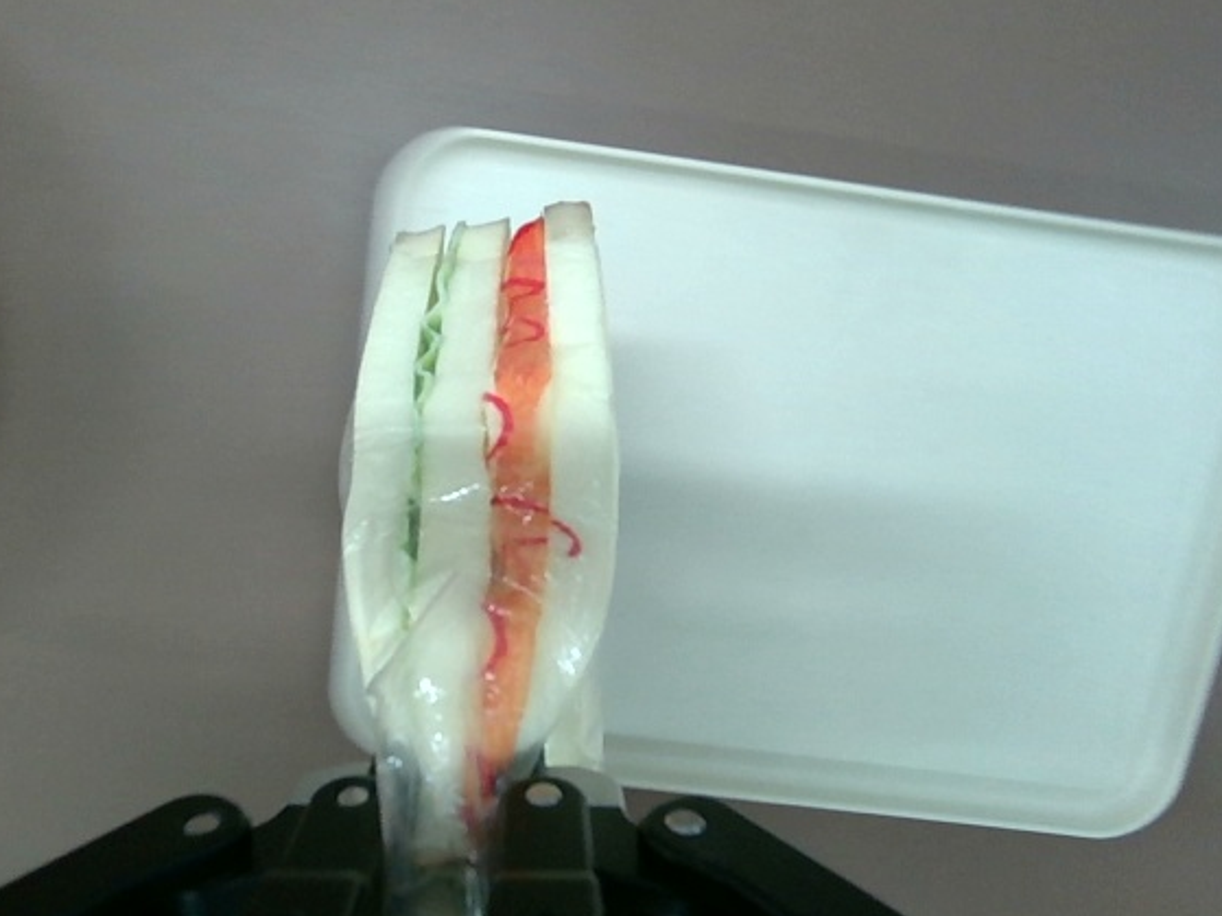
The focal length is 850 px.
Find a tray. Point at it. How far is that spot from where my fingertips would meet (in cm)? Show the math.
Where the fingertips would meet: at (474, 728), depth ~ 16.3 cm
Tray: at (921, 586), depth ~ 36.8 cm
Ahead = object depth - fingertip depth = 36.8 - 16.3 = 20.5 cm
Right of the fingertips ~ 17.9 cm
Down from the fingertips ~ 0.4 cm
Straight-line distance = sqrt(ahead**2 + right**2 + down**2) = sqrt(20.5**2 + 17.9**2 + 0.4**2) = 27.2 cm
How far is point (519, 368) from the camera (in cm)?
16.9
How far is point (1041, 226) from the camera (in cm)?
34.2
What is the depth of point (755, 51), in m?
0.33
